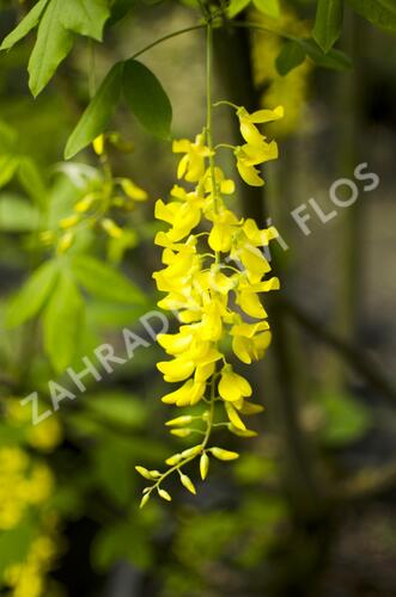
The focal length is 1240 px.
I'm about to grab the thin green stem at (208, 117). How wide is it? Approx. 0.2 cm.
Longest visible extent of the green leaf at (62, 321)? Approx. 6.1 cm.
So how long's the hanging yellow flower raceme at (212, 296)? Approx. 16.6 cm.
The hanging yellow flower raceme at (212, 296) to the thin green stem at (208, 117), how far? Approx. 7.6 cm.
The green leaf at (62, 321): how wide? Approx. 2.2 cm.
